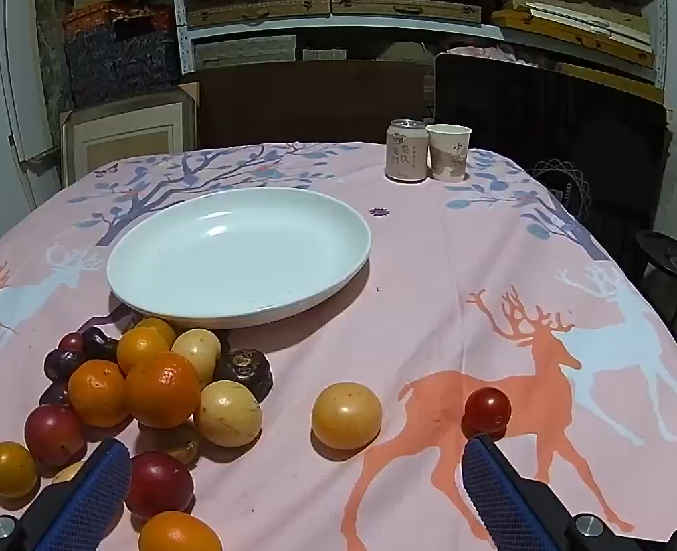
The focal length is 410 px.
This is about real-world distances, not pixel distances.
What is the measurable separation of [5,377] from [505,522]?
373 millimetres

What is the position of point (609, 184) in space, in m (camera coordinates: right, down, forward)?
(1.071, -0.387, 1.350)

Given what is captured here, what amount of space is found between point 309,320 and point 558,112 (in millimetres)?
1392

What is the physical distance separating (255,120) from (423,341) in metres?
1.346

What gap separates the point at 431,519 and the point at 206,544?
0.384 feet

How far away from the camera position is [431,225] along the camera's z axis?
0.490m

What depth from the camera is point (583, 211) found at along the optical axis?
4.587 feet

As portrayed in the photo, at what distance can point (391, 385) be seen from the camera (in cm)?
26.9

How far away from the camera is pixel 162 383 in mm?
197

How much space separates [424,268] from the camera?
1.323 ft

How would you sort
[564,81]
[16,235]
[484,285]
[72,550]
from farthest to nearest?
1. [564,81]
2. [16,235]
3. [484,285]
4. [72,550]

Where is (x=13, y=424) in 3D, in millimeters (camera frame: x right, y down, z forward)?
(-242, 105, 222)

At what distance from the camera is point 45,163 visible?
1.396 metres

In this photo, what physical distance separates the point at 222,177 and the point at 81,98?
4.614 feet

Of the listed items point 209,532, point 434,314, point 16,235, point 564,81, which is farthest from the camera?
point 564,81

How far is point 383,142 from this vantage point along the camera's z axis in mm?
1451

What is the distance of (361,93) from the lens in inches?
54.57

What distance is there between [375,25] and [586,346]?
4.434 ft

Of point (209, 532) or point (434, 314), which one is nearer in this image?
point (209, 532)

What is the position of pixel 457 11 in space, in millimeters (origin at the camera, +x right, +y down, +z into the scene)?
(439, -947, 1210)

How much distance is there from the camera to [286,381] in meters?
0.276

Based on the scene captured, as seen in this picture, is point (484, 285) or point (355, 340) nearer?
point (355, 340)
